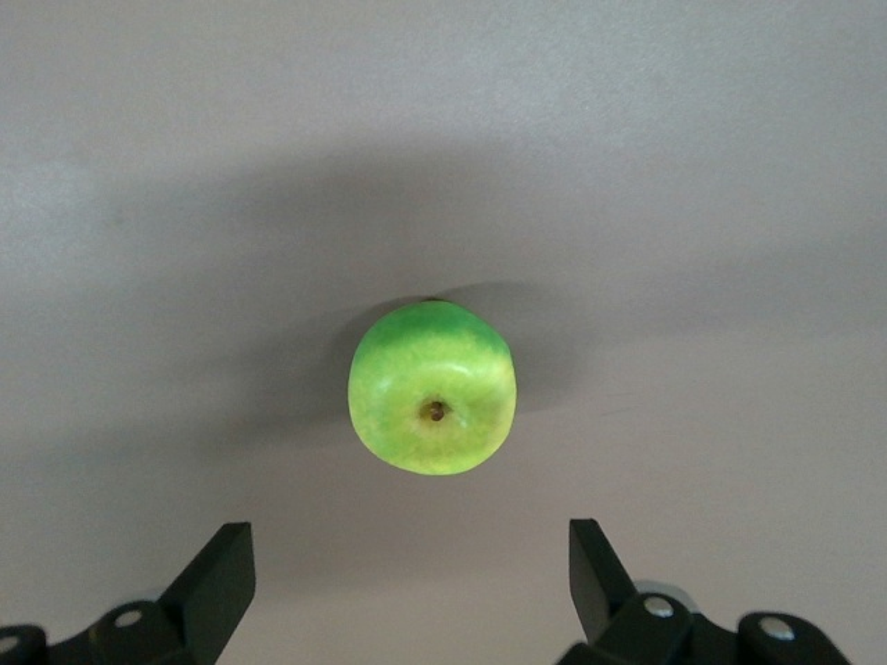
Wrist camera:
> How much distance separates the camera from the apple? Give it in inches. Return JSON.
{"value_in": 9}
> Let me know whether the apple exceeds 2 inches in width. Return JSON.
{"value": true}
